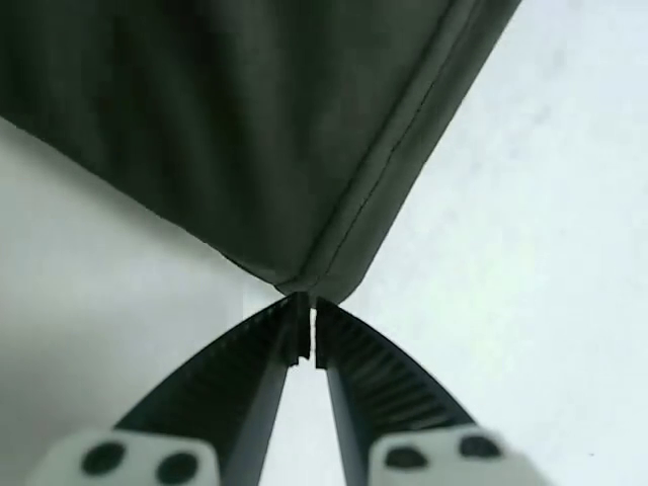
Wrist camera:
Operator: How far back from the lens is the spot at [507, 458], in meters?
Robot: 0.071m or so.
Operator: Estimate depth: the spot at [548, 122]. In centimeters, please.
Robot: Its depth is about 15.8cm.
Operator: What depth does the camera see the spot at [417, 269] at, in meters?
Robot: 0.159m.
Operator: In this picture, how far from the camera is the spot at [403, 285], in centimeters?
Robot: It's 15.9cm away.
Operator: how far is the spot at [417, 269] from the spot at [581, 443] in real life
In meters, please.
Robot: I'd say 0.094m.
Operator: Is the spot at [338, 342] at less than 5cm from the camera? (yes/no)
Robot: no
